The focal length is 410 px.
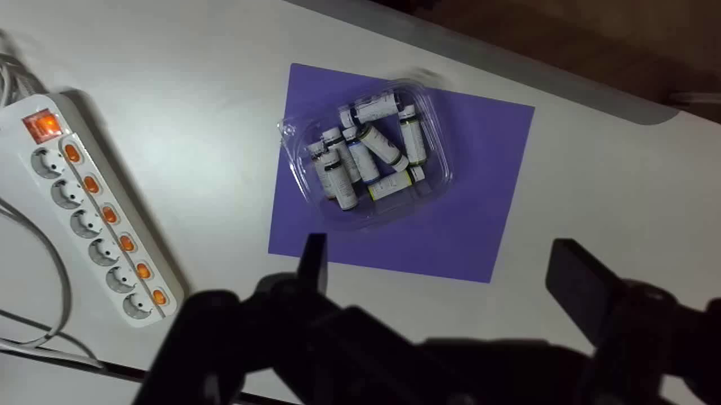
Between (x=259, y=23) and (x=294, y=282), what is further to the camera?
(x=259, y=23)

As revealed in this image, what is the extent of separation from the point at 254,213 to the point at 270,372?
25.7 centimetres

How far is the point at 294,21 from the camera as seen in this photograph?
0.51m

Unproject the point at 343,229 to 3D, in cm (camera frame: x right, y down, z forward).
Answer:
(-2.6, 3.5, 57.6)

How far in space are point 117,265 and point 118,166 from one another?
0.426 ft

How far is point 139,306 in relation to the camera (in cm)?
56.9

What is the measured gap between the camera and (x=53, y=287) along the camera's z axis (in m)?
0.58

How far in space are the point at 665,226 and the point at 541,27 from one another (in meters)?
1.17

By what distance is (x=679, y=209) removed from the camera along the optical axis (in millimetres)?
604

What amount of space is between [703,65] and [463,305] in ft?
5.45

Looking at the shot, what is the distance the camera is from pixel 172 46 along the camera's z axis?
506 millimetres

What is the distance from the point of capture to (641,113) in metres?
0.56

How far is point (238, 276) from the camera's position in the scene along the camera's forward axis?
0.59 meters

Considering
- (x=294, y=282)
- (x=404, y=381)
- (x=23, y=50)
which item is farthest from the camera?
(x=23, y=50)

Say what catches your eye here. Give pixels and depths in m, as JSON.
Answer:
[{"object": "purple sheet", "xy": [479, 169], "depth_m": 0.569}]

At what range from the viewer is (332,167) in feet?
1.71

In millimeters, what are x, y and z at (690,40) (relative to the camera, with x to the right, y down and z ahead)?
(1239, -623, 1566)
